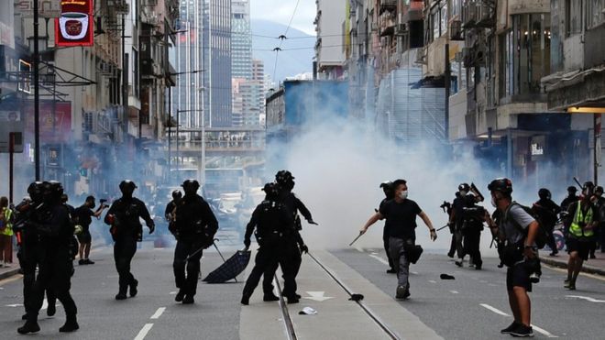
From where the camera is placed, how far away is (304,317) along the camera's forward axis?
54.9 ft

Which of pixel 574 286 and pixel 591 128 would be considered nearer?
pixel 574 286

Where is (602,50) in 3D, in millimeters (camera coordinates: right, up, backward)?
(7481, 2969, -33062)

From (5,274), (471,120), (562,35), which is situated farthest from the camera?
(471,120)

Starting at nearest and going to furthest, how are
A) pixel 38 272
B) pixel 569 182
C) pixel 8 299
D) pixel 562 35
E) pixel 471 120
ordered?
pixel 38 272, pixel 8 299, pixel 562 35, pixel 569 182, pixel 471 120

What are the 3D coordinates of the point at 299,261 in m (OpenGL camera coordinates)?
(-0.05, -1.32, -19.08)

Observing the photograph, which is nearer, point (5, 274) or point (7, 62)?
point (5, 274)

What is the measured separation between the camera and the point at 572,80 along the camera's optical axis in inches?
1391

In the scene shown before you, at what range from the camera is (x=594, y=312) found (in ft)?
58.0

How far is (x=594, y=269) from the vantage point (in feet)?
88.6

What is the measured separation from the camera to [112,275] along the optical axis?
27.0 m

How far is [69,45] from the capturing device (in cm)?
5266

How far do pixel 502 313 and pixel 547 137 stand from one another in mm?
32623

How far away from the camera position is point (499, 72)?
2004 inches

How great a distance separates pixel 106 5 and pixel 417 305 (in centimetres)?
5684

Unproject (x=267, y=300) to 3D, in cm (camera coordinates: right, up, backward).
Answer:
(-51, -189, -1927)

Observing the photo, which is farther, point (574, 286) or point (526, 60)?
point (526, 60)

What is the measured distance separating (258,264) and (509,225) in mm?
5177

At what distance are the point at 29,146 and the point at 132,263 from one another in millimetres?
20252

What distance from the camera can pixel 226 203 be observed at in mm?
69500

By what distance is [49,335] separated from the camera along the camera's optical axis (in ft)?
49.6

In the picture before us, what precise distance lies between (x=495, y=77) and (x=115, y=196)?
2553 centimetres

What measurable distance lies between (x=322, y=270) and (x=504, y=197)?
12620 millimetres
